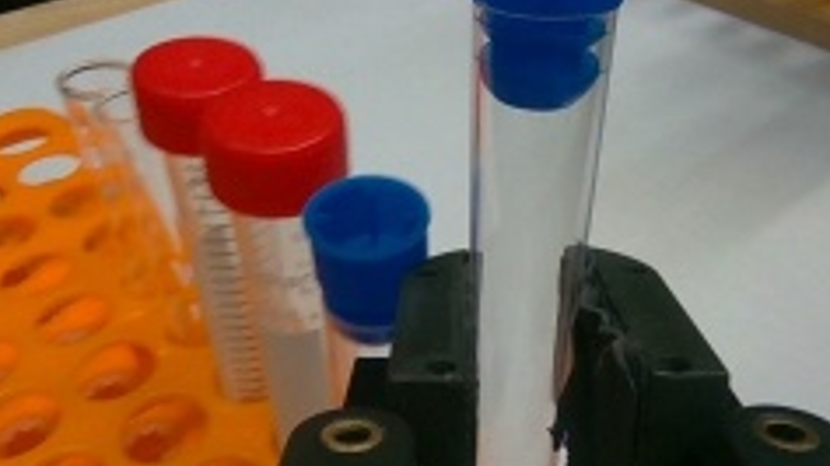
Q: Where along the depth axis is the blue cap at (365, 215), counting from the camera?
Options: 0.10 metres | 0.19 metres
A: 0.10 metres
